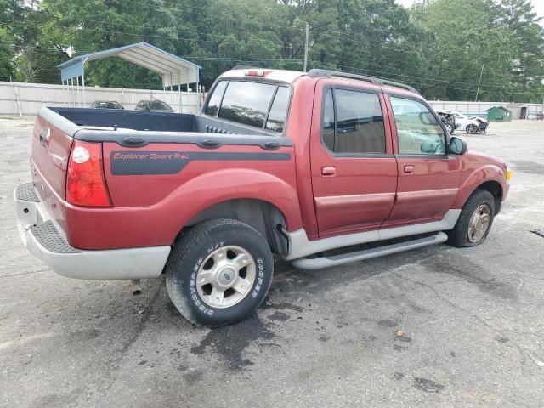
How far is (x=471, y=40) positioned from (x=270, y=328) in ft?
248

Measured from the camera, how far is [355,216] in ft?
13.1

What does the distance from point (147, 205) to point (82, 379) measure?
111cm

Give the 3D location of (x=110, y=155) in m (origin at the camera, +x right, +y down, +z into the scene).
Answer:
(-0.97, -0.29, 2.63)

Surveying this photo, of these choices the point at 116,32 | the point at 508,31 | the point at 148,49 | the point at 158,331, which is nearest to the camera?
the point at 158,331

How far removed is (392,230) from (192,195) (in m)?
2.32

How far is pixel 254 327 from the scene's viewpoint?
331 cm

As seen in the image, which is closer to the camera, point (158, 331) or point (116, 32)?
point (158, 331)

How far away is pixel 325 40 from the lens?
56.9 meters

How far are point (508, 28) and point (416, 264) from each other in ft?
278

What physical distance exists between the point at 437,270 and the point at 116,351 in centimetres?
326

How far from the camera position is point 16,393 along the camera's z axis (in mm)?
2498

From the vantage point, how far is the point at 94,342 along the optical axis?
3039mm

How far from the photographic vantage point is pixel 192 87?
46.7 m

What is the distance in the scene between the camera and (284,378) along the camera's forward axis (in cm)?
274

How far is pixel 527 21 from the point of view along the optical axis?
75.1 m

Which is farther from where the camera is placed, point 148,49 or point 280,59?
point 280,59

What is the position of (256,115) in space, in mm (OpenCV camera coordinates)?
(-143, -805, 3990)

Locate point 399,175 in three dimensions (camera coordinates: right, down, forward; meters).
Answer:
(1.22, -0.27, 4.20)

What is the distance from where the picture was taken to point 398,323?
11.4 ft

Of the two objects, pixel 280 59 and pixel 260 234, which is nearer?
pixel 260 234

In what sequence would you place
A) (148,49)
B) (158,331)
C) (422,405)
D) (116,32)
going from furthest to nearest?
(116,32)
(148,49)
(158,331)
(422,405)

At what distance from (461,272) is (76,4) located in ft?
134
